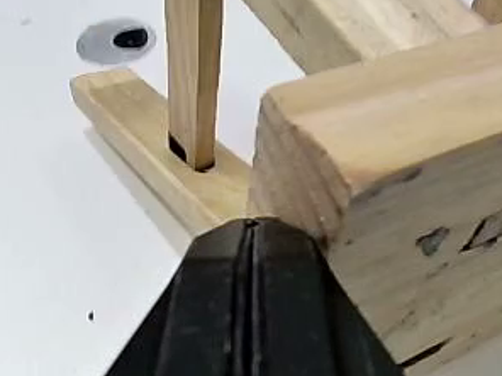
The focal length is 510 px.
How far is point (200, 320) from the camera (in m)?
0.065
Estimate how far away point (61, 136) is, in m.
0.311
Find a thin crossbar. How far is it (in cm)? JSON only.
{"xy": [189, 41], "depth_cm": 18.9}
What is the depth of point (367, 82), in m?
0.082
